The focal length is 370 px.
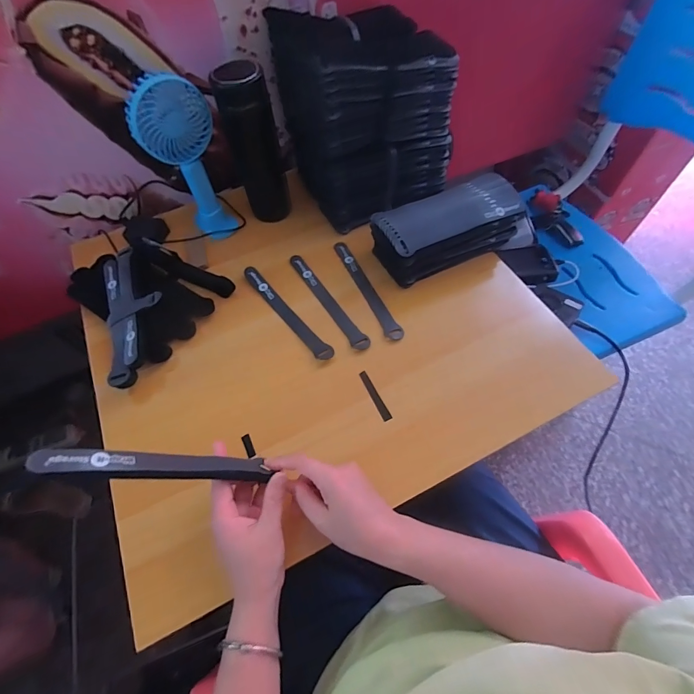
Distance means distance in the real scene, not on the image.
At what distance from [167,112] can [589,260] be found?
0.716 metres

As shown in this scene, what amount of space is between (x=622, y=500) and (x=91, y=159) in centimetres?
127.6

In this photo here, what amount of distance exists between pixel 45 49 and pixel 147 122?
164 mm

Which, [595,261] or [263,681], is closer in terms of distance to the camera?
[263,681]

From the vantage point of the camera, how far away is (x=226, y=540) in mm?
336

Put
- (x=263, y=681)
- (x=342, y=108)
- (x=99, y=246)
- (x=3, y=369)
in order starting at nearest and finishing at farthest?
(x=263, y=681), (x=342, y=108), (x=99, y=246), (x=3, y=369)

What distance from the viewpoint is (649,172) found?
93.1cm

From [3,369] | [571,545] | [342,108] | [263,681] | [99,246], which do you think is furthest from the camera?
[3,369]

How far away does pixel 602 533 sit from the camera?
399 mm

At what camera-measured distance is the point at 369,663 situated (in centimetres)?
32.4

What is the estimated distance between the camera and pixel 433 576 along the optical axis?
1.073ft

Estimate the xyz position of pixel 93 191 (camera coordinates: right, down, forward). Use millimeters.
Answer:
(-419, -257, 616)

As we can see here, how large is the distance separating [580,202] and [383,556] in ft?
3.651

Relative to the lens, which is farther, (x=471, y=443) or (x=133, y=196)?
(x=133, y=196)

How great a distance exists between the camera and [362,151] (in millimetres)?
534

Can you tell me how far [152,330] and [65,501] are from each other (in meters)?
0.587

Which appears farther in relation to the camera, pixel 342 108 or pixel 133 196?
pixel 133 196

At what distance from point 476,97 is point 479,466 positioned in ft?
4.571

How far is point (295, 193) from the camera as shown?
68.3 cm

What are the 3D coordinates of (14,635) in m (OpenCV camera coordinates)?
(-0.573, 0.497, 0.642)

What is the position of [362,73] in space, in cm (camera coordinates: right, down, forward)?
(1.9, -34.6, 47.2)

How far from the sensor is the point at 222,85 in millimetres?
488

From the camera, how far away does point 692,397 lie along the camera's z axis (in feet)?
3.290
